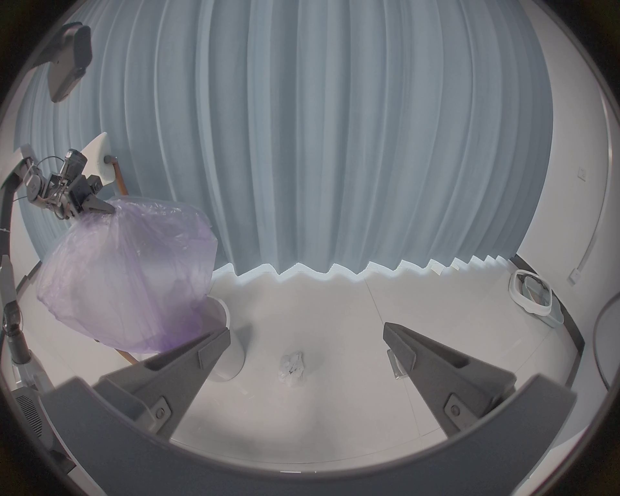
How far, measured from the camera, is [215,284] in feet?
2.415

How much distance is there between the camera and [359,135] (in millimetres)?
495

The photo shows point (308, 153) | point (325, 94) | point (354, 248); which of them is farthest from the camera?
point (354, 248)

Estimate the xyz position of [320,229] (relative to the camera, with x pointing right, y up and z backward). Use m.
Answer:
(0.047, 0.080, -0.688)

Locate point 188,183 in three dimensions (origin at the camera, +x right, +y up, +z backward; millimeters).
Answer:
(-480, 260, -548)

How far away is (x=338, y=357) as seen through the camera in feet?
1.578

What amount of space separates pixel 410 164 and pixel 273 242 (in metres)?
0.640

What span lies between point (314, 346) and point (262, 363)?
0.597 feet

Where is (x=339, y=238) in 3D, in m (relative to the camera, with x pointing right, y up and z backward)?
(0.133, 0.046, -0.727)

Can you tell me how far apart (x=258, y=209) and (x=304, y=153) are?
293 mm

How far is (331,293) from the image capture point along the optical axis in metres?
0.693

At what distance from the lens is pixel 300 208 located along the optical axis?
2.198 ft

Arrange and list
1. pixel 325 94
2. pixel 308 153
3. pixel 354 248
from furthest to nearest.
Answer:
pixel 354 248
pixel 308 153
pixel 325 94

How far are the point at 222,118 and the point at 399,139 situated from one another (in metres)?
0.615

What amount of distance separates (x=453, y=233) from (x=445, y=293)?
29.9 cm

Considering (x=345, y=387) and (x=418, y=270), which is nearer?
(x=345, y=387)

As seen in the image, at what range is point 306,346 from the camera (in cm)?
51.6

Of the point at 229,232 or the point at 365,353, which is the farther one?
the point at 229,232

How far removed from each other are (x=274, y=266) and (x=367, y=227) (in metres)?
0.462

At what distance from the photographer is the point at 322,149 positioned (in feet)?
1.684

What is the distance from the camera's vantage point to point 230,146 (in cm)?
49.7

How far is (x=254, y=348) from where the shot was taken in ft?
1.671

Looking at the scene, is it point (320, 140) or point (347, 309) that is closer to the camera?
point (320, 140)
